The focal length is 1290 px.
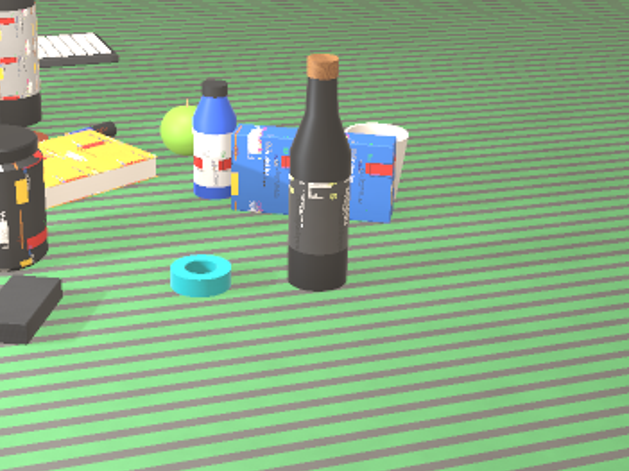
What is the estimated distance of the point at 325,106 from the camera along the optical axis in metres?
1.223

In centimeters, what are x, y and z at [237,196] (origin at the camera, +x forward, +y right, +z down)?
(146.5, -8.6, -4.5)

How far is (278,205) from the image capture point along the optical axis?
1.461 metres

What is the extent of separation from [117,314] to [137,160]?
35.1cm

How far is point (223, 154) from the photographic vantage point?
1483 millimetres

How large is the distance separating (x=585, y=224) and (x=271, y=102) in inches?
22.28

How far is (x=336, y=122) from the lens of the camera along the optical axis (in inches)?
48.51

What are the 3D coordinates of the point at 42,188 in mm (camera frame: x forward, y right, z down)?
(1309, -269, -47)

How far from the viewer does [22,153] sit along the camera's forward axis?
127.3cm

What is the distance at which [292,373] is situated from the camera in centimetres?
113.2

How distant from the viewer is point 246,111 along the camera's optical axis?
1.806 metres

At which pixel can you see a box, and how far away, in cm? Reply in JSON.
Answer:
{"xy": [18, 310], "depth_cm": 118.7}

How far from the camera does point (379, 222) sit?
144.9 cm

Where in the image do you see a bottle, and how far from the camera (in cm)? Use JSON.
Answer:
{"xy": [319, 185], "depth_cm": 123.8}
